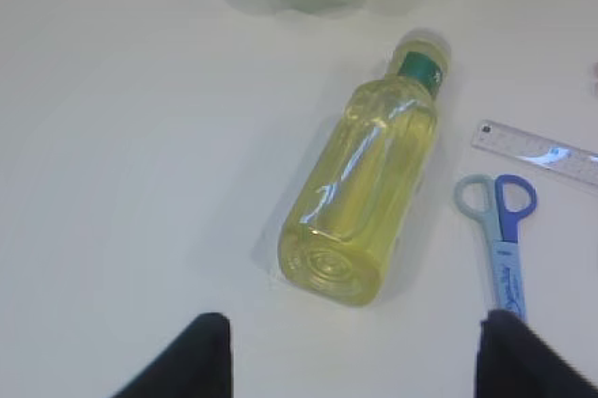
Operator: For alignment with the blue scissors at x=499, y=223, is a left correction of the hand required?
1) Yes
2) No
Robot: 2) No
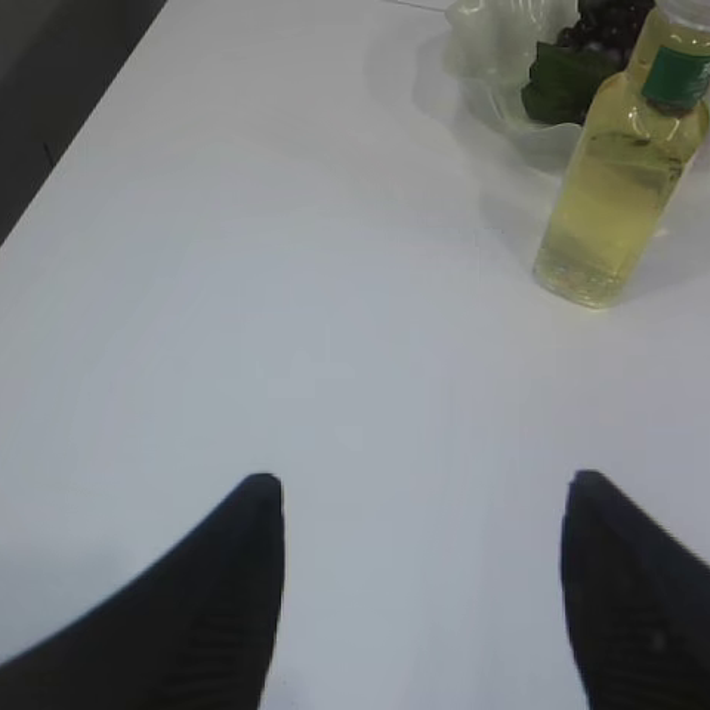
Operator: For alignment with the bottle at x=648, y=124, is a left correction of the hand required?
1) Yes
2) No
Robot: 2) No
